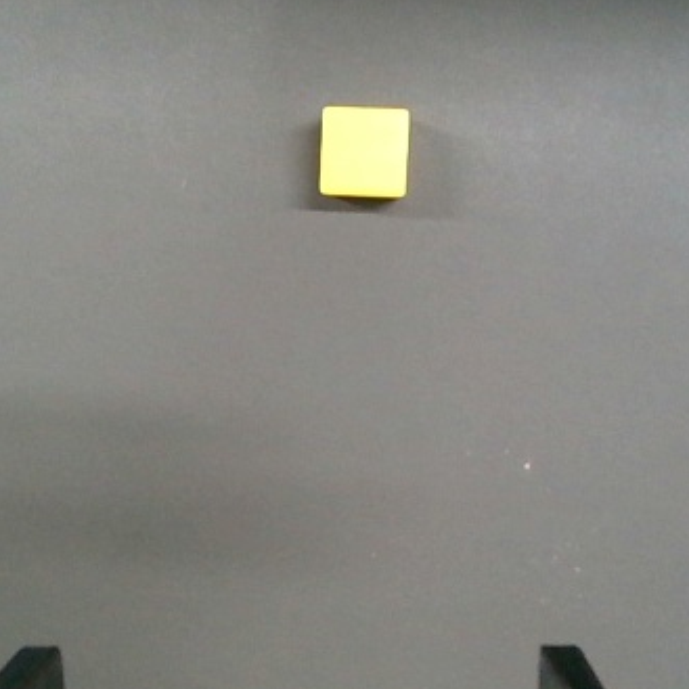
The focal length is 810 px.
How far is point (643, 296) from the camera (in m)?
0.53
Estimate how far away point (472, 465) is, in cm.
56.0
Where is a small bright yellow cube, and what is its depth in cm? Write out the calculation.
Location: (361, 156)
Endpoints: (364, 105), (364, 202)
Span in pixels = 202 - 105 = 97 px
Actual span ~ 5.4 cm
Depth = focal length * actual span / span in pixels = 810 * 5.4 / 97 = 45.1 cm
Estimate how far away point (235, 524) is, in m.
0.57
